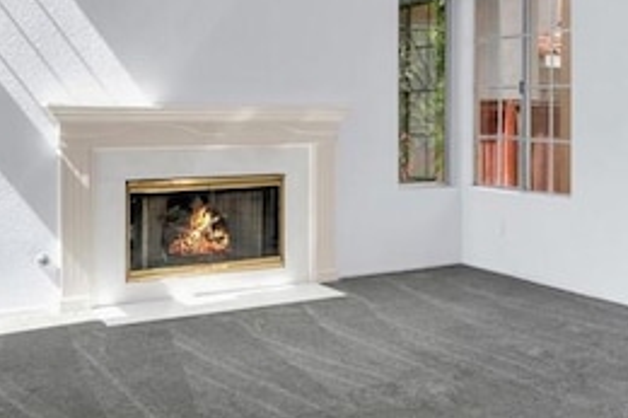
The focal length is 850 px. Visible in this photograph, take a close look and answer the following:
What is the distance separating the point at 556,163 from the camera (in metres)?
5.63

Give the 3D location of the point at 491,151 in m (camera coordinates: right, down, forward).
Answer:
(1.35, -0.44, 6.29)

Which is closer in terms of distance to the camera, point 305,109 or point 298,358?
point 298,358

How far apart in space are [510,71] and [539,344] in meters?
2.51

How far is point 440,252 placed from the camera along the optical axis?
643 cm

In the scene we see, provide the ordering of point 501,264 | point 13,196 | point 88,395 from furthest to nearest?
point 501,264
point 13,196
point 88,395

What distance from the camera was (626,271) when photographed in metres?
4.97

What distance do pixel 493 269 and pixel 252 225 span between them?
1.78 metres

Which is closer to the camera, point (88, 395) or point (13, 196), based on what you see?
point (88, 395)

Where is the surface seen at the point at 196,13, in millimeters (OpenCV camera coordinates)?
(-737, -1265, 5521)

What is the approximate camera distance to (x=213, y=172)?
560cm

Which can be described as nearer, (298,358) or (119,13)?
(298,358)

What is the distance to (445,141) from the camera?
657 centimetres

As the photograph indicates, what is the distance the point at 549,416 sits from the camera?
10.7ft

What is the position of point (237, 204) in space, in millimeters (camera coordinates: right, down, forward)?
(-489, -43, 5812)

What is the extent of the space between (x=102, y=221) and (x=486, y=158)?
2.79 meters

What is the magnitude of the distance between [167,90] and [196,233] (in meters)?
0.94

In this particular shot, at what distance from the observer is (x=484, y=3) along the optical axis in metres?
6.30

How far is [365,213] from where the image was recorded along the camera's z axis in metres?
6.13

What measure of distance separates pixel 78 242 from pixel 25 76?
1013 millimetres

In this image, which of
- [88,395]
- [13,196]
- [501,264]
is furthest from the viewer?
[501,264]

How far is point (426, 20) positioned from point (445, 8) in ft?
0.61

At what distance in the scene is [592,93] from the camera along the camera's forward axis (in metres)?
5.17
